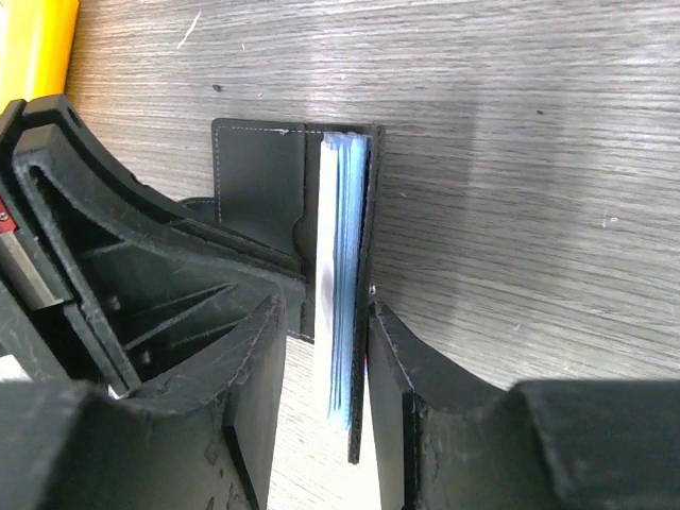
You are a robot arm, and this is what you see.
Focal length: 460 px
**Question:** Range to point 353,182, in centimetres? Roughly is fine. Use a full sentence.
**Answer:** Relative to the camera, point 353,182 sits at a depth of 12cm.

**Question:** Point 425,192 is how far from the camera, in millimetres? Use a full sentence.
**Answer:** The distance between the lens and point 425,192 is 178mm.

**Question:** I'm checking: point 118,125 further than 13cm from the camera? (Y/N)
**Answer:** Y.

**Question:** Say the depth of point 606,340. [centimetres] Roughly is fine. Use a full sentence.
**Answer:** Along the camera's viewing axis, point 606,340 is 15cm out.

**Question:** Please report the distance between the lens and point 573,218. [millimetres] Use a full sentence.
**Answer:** Point 573,218 lies at roughly 150mm from the camera.

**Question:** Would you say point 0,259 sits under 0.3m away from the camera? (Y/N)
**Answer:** Y.

